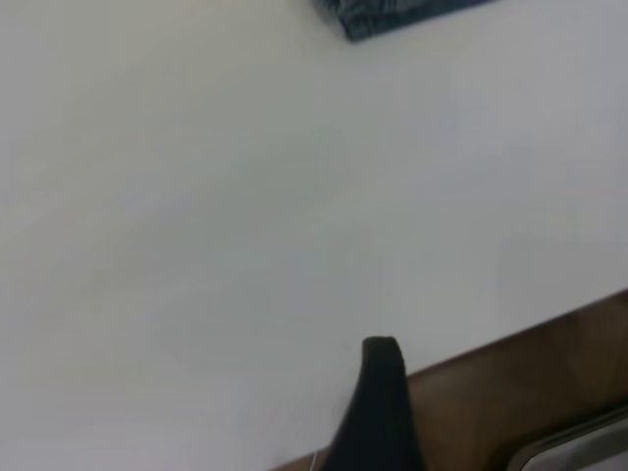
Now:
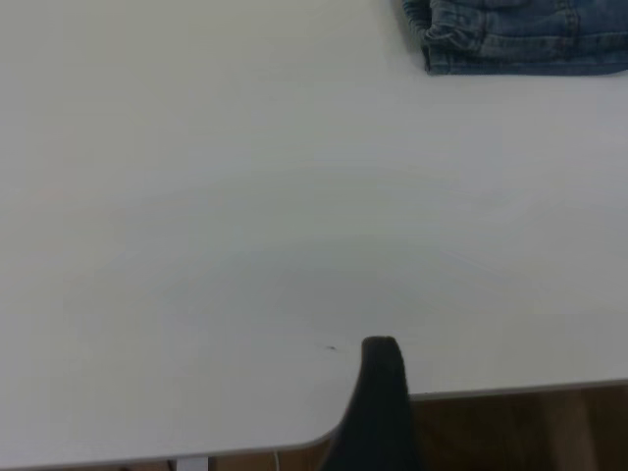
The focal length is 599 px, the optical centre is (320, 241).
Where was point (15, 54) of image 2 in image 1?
out of view
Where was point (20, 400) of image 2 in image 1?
out of view
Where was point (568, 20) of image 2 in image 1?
out of view
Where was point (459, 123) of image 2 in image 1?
[398, 92]
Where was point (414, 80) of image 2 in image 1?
[340, 56]
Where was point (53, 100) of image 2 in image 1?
out of view
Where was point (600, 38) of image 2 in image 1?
out of view
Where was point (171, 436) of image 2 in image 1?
out of view
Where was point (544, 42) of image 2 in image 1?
out of view
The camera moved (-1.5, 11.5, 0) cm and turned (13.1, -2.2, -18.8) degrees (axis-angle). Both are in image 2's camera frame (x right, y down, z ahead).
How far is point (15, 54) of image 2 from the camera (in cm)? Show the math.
In image 1: out of view, so can't triangulate
Estimated depth ≈ 56.6 cm
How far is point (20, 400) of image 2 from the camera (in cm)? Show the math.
In image 1: out of view, so can't triangulate
Estimated depth ≈ 39.8 cm
